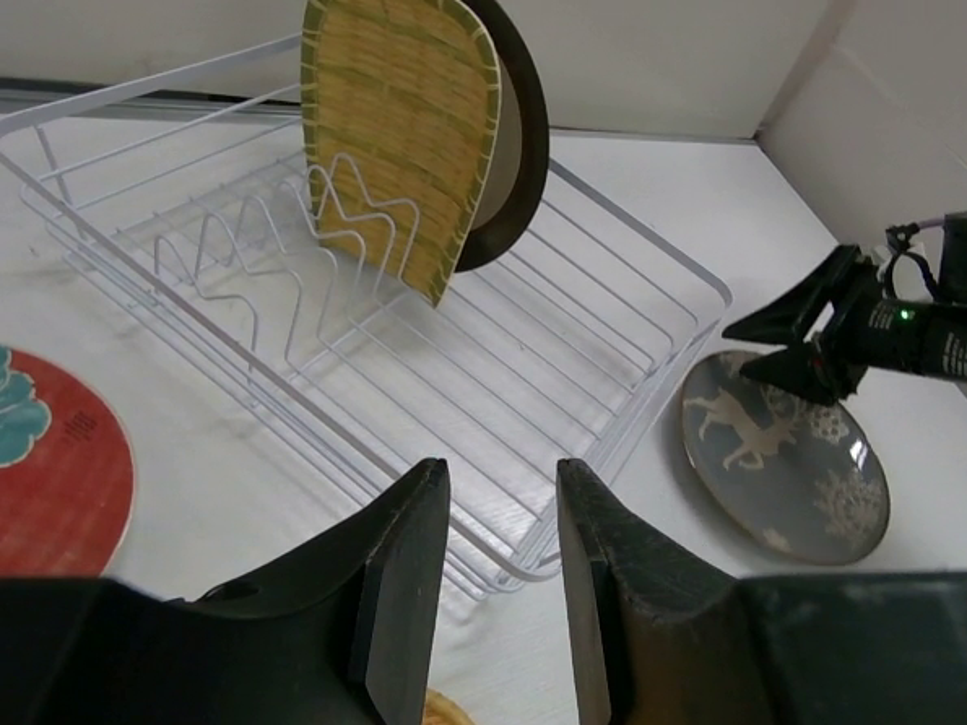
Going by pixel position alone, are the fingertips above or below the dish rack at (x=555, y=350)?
below
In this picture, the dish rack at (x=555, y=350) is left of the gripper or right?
right
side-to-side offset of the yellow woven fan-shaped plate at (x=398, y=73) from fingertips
left 8 centimeters
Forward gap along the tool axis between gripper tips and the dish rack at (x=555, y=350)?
~30 centimeters
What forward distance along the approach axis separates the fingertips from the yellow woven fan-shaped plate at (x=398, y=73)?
~36 centimeters
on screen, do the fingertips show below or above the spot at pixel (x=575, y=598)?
above
